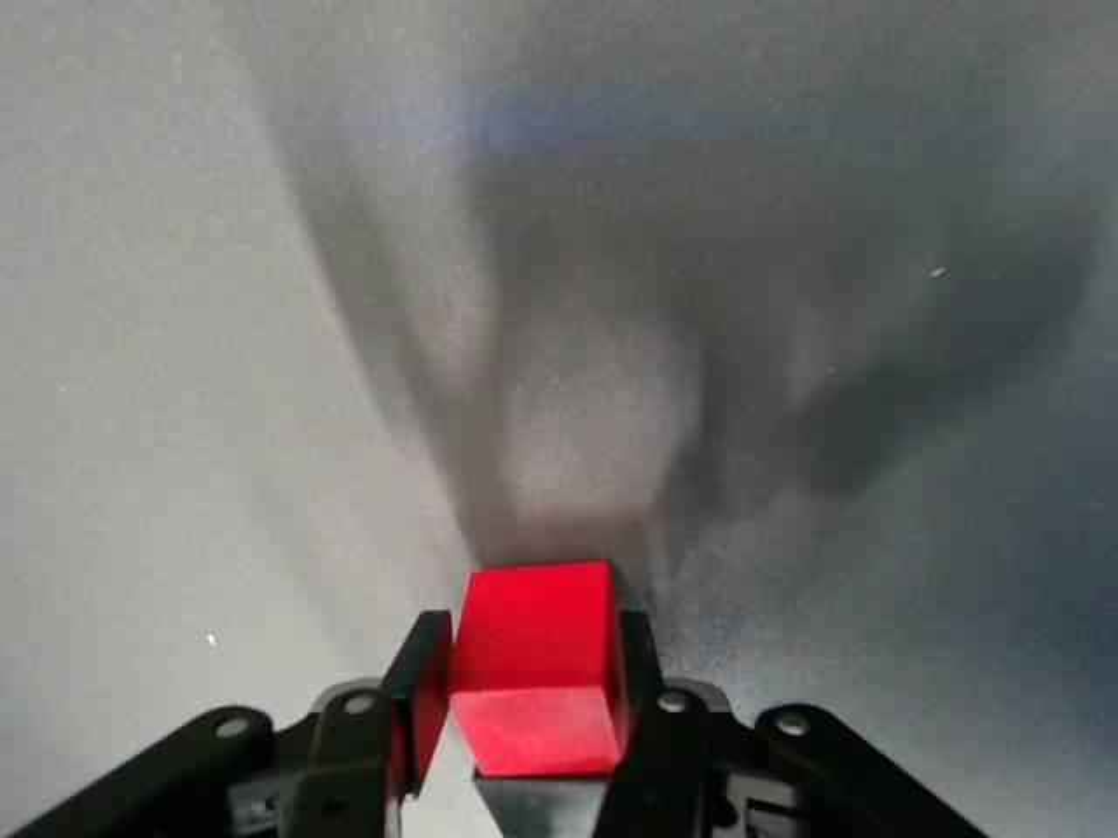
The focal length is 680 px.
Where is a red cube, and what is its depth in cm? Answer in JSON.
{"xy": [537, 702], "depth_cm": 13.5}
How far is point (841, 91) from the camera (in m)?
0.101
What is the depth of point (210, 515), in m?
0.169
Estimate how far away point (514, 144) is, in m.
0.111
